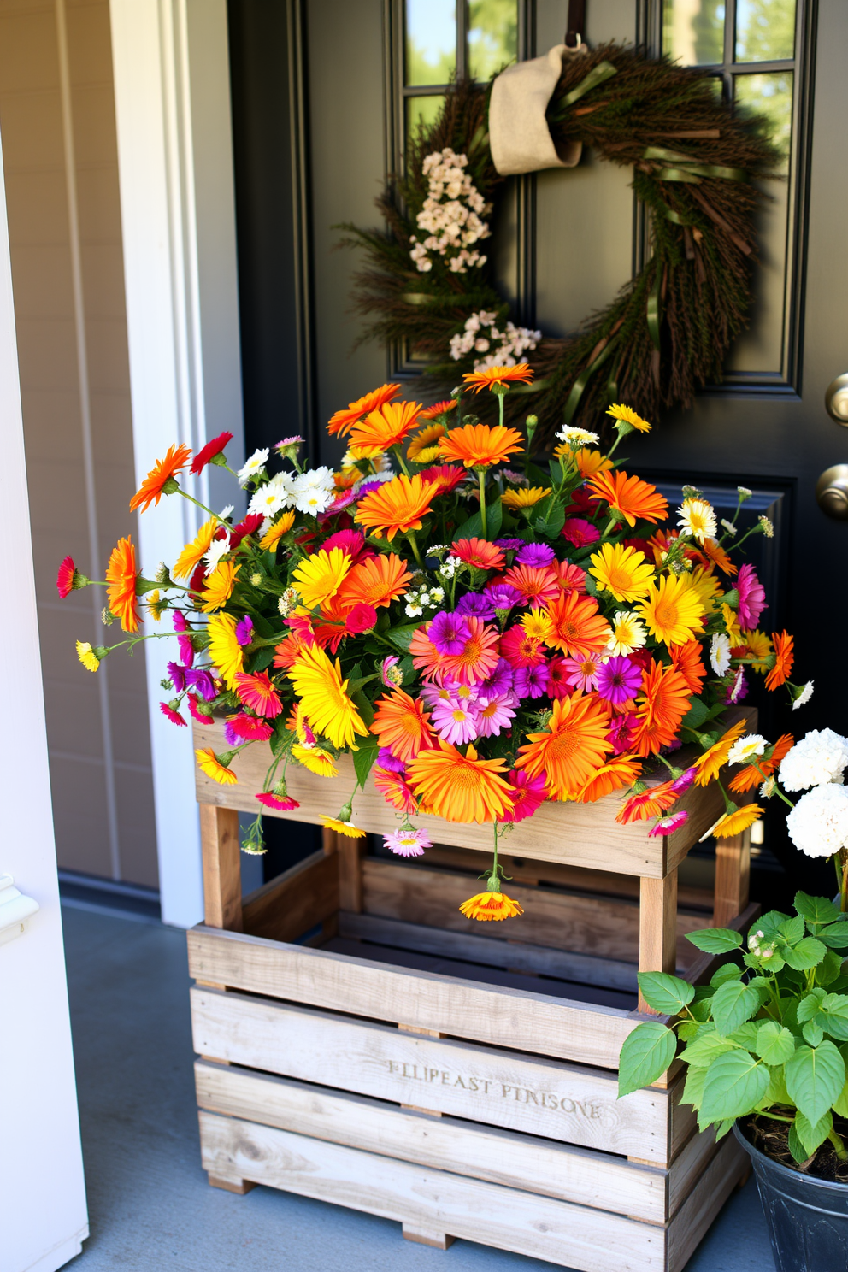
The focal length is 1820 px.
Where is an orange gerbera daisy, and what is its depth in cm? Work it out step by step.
Position in the image: (461, 784)
Edge pixels: (411, 763), (511, 805)
Span in pixels = √((511 − 411)² + (805 − 763)²) = 108 px
Physical span ≈ 9.9 cm
Depth = focal length × physical span / span in pixels = 1820 × 9.9 / 108 = 166.8 cm
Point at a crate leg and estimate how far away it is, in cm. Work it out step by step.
Position in the image: (657, 927)
Edge pixels: (651, 1014), (662, 879)
Span in pixels = √((662 − 651)² + (1014 − 879)²) = 135 px
Physical span ≈ 13.3 cm
Depth = focal length × physical span / span in pixels = 1820 × 13.3 / 135 = 179.3 cm
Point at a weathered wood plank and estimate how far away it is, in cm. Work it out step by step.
Position in the image: (435, 1075)
Edge pixels: (195, 1018), (691, 1121)
Span in pixels = √((691 − 195)² + (1121 − 1018)²) = 507 px
Physical span ≈ 52.9 cm
Depth = focal length × physical span / span in pixels = 1820 × 52.9 / 507 = 189.9 cm
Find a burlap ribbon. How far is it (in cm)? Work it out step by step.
Position in the image: (527, 114)
Edge pixels: (518, 172), (538, 57)
Span in pixels = √((538 − 518)² + (172 − 57)²) = 117 px
Physical span ≈ 13.7 cm
Depth = focal length × physical span / span in pixels = 1820 × 13.7 / 117 = 213.1 cm
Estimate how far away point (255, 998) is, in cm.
201.4
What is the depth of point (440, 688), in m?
1.68
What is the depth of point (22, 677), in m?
1.89
